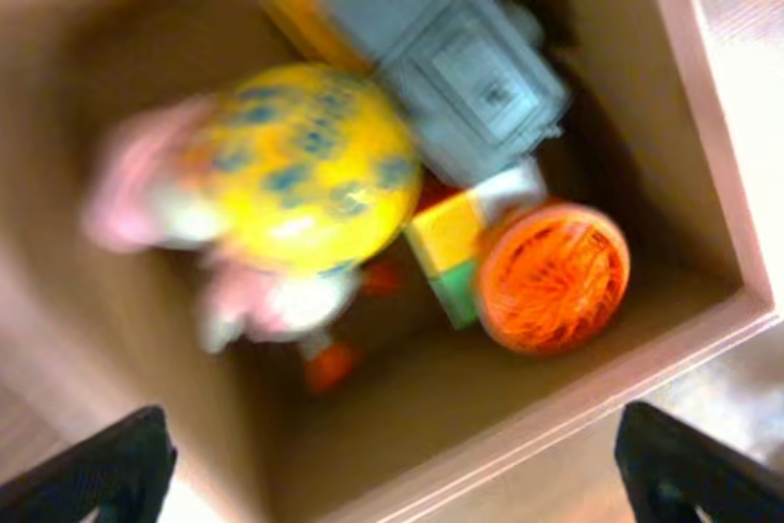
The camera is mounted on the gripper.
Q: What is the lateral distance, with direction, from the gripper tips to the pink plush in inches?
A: Estimate: 3.5 inches to the left.
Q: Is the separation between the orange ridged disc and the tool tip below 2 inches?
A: nope
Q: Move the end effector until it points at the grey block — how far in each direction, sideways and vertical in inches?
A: Move 0.8 inches to the right and 2.3 inches up to align with the grey block.
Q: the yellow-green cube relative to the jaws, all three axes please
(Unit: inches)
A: To get to the yellow-green cube: 0.8 inches to the right, 0.1 inches up and 3.6 inches forward.
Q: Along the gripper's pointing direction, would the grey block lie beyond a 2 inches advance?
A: yep
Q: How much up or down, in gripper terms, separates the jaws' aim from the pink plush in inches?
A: Looks like 0.8 inches up.
